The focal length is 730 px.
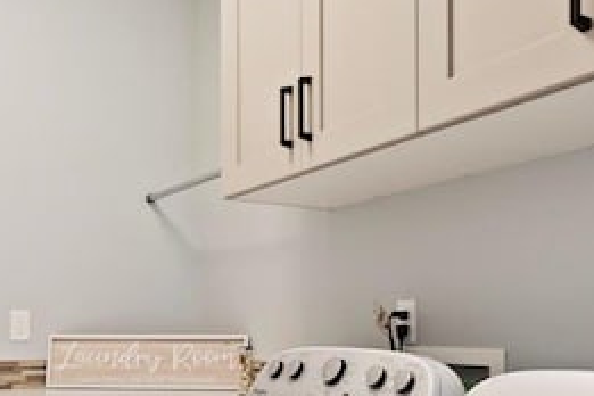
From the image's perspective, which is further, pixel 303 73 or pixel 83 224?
pixel 83 224

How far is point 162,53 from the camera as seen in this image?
2.94m

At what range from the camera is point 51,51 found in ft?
8.77

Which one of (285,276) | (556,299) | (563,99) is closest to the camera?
(563,99)

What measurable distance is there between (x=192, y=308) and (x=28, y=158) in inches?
33.5

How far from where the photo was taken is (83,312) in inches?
102

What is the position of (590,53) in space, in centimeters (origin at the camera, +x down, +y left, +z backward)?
(-19, -40, -109)

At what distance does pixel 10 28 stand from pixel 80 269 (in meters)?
0.90

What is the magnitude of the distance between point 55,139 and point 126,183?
1.03ft

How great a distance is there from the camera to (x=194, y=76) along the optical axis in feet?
9.82

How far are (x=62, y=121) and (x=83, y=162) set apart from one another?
17 cm

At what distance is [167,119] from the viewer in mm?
2921

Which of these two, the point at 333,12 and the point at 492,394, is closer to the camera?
the point at 492,394

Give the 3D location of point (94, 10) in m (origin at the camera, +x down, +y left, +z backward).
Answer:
(-0.71, 0.78, -2.79)

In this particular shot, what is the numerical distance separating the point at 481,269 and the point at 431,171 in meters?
0.25

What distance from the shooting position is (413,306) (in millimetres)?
1847

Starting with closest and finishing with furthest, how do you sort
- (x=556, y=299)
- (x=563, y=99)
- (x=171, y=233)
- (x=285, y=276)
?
(x=563, y=99), (x=556, y=299), (x=285, y=276), (x=171, y=233)

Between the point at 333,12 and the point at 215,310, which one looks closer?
the point at 333,12

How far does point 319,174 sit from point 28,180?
4.36ft

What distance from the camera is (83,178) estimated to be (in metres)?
2.68

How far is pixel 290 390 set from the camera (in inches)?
66.7

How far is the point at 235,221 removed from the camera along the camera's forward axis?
8.69ft

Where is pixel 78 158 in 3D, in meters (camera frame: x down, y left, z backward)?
(-0.15, 0.82, -2.68)
